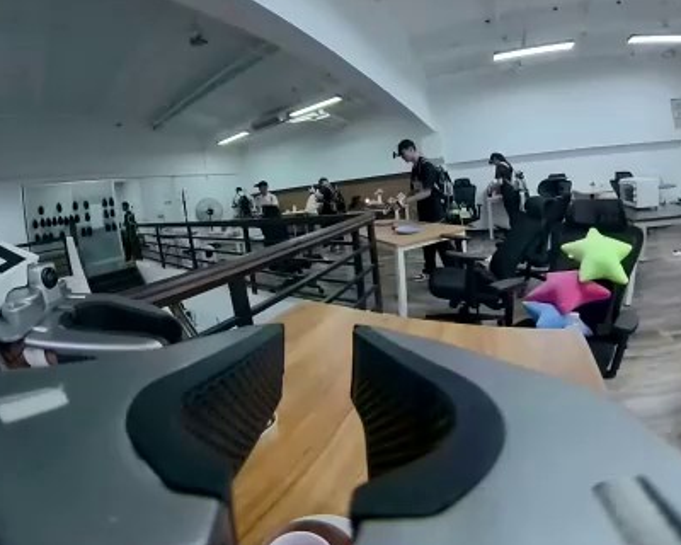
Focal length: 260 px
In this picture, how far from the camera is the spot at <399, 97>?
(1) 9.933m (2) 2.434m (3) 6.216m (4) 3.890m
(2) 2.434m
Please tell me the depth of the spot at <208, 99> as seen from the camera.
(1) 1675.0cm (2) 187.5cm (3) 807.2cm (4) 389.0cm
(4) 389.0cm
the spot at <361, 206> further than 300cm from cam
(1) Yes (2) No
(1) Yes
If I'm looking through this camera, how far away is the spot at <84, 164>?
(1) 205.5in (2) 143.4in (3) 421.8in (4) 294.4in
(2) 143.4in
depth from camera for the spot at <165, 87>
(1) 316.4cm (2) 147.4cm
(1) 316.4cm
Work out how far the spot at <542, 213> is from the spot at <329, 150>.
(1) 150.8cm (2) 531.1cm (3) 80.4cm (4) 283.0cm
(2) 531.1cm
